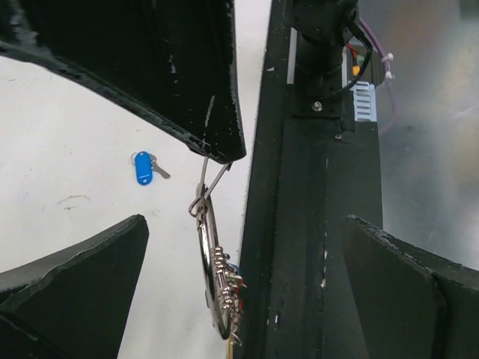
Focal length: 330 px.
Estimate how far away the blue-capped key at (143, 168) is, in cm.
47.0
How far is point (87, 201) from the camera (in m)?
0.425
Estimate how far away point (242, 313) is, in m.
0.356
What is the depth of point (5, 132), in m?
0.482
